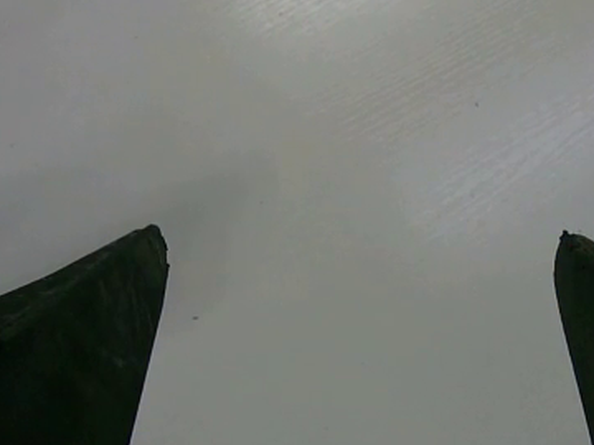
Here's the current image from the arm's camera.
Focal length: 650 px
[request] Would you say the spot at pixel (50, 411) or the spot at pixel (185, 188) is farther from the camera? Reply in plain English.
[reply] The spot at pixel (185, 188), I'd say.
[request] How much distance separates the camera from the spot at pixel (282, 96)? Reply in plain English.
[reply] The spot at pixel (282, 96) sits about 31.8 centimetres away.
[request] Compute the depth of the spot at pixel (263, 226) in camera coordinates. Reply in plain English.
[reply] Its depth is about 33.4 centimetres.
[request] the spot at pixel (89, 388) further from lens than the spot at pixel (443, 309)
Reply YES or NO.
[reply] NO
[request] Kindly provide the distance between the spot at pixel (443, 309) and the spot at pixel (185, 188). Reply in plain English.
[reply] 16.0 centimetres or so.
